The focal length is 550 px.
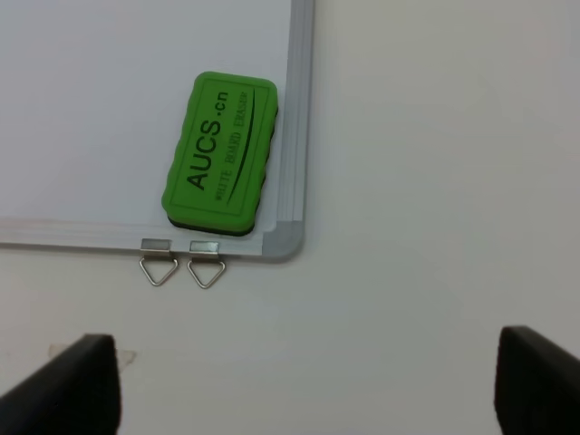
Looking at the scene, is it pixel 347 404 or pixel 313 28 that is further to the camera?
pixel 313 28

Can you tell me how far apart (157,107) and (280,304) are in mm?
170

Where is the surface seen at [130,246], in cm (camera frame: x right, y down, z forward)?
(-10.6, 1.8, 36.3)

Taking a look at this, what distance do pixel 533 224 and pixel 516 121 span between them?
0.259 feet

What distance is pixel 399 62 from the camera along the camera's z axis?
1.377 feet

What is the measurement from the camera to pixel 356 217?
1.233 feet

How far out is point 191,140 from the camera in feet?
1.207

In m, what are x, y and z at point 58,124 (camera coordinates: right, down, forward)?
(-0.166, -0.067, 0.396)

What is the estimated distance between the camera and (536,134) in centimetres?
40.0

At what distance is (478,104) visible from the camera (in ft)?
1.339

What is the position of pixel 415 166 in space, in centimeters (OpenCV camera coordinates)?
(8.7, -3.7, 39.0)

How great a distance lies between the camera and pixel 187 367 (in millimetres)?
340

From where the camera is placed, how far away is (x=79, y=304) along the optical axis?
0.353m

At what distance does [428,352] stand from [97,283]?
21.4 cm

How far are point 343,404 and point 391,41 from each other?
26.9 cm

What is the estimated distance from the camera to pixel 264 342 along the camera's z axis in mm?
346

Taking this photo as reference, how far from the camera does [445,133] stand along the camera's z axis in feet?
1.310

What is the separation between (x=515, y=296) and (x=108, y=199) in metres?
0.276

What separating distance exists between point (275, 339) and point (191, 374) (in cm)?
5.5
